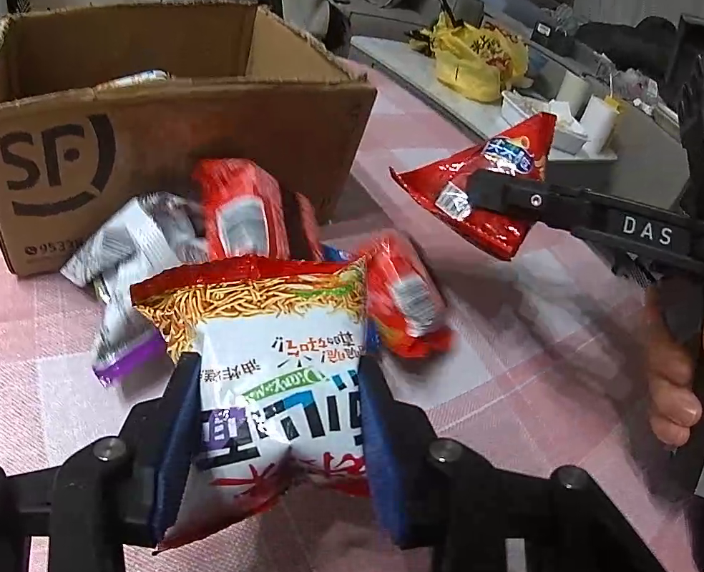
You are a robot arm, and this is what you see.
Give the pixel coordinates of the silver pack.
(x=133, y=247)
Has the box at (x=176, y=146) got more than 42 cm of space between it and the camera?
No
